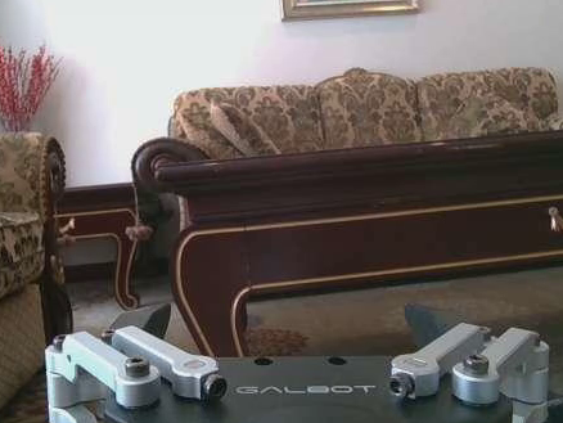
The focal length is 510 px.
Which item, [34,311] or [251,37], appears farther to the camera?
[251,37]

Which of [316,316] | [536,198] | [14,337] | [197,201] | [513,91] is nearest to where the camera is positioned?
[197,201]

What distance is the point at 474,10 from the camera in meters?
2.93

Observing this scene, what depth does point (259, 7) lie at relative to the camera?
278.4cm

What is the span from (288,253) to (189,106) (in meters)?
1.84

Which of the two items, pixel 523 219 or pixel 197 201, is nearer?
pixel 197 201

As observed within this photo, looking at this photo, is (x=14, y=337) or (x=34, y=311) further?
(x=34, y=311)

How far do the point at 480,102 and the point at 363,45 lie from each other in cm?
74.3

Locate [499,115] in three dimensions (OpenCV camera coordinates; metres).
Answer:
(1.051, -0.468, 2.467)

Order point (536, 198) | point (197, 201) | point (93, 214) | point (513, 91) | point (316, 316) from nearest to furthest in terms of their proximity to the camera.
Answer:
point (197, 201), point (536, 198), point (316, 316), point (93, 214), point (513, 91)

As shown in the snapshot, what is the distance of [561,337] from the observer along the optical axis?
1.32m

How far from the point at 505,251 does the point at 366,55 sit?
225.9 centimetres

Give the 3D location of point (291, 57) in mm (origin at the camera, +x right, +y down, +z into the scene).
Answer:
(52, -867, 2822)

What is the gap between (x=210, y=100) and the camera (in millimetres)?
2479

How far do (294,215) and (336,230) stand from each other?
0.07 m

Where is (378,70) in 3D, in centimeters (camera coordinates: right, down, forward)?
(55.1, -80.8, 288.6)

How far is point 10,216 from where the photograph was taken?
1.10 meters

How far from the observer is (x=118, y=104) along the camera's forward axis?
2.72 meters

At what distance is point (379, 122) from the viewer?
258.3 centimetres

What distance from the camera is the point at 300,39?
9.263ft

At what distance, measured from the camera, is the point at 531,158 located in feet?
2.64

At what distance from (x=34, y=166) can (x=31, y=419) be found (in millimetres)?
620

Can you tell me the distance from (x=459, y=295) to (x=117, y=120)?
6.371 feet
